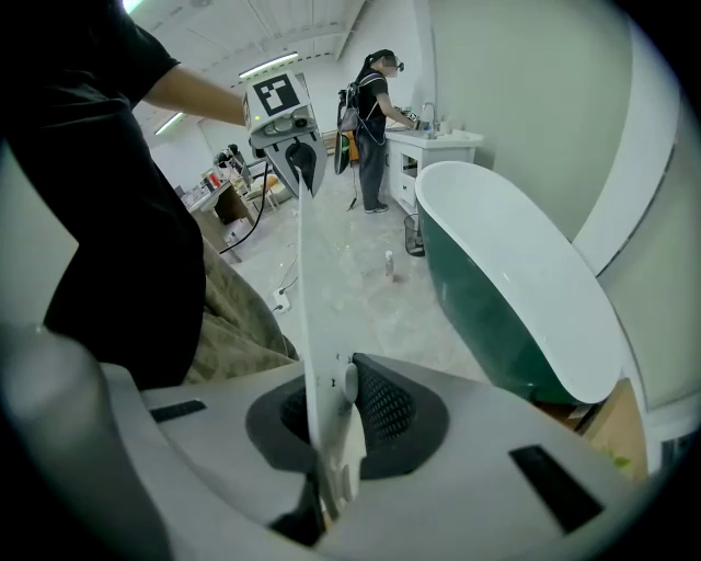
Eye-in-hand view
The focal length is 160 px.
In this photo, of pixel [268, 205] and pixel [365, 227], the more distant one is pixel [268, 205].
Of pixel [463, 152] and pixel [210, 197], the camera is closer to pixel [463, 152].
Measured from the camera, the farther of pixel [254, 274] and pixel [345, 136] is pixel [254, 274].
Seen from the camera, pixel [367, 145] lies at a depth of 1.18 m.
